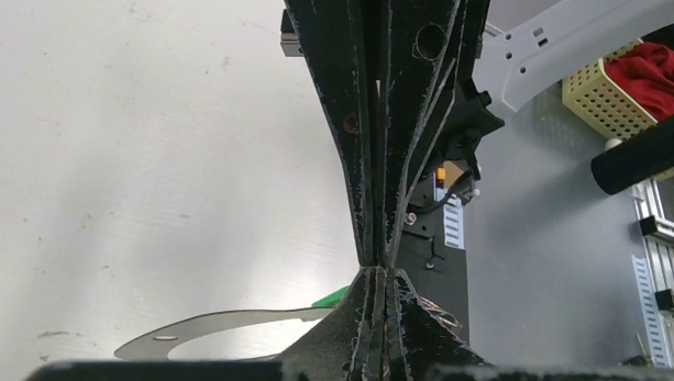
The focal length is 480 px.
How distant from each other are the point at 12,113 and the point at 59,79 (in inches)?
1.87

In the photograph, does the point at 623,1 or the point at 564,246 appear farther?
the point at 564,246

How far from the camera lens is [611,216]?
70.4cm

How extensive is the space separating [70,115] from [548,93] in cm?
66.5

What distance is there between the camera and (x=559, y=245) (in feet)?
2.033

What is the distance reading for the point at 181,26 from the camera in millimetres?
504

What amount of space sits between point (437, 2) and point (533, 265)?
0.528 m

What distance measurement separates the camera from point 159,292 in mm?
385

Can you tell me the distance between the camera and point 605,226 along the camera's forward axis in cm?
68.5

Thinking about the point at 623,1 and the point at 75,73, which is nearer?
the point at 623,1

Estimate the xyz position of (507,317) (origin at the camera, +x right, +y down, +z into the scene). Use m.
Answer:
(0.197, 0.147, 0.525)

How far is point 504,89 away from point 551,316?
0.305m

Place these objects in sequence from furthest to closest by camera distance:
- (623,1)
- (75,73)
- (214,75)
(214,75)
(75,73)
(623,1)

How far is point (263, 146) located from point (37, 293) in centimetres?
22.3

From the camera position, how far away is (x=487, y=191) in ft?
1.966

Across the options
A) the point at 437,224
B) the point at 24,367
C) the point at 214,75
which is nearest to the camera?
the point at 24,367

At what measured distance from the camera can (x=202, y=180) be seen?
0.442m

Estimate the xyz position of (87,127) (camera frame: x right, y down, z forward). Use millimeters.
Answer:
(-203, -51, 419)

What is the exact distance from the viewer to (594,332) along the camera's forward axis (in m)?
0.580

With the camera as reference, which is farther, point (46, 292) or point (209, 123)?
point (209, 123)

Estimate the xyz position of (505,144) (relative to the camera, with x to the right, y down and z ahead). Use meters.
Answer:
(0.237, -0.065, 0.656)

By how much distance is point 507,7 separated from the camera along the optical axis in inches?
29.29

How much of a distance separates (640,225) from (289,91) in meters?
0.604
